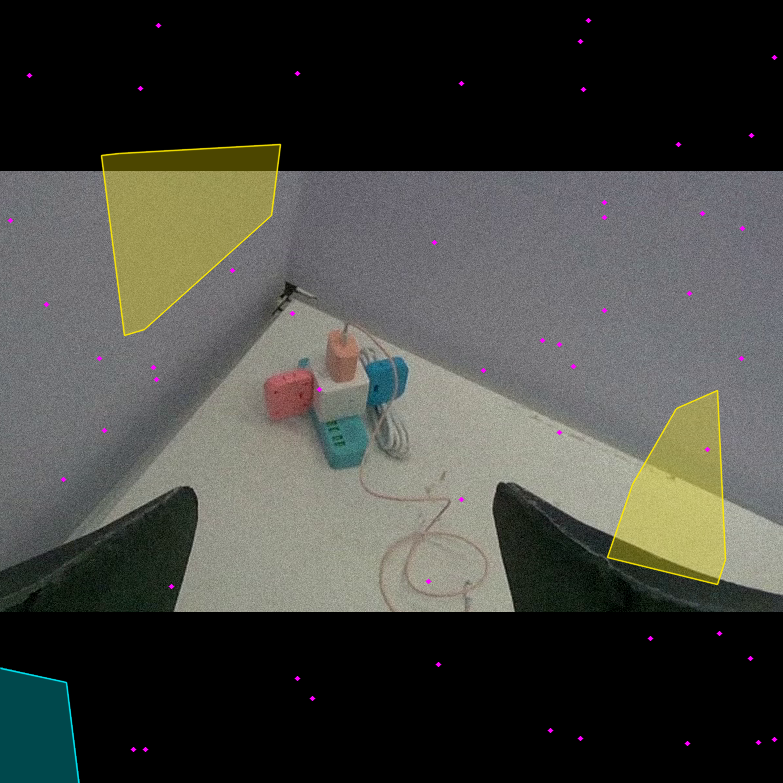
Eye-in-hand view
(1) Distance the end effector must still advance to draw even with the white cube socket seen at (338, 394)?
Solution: 0.321 m.
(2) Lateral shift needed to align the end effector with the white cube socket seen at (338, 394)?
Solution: Left by 0.031 m.
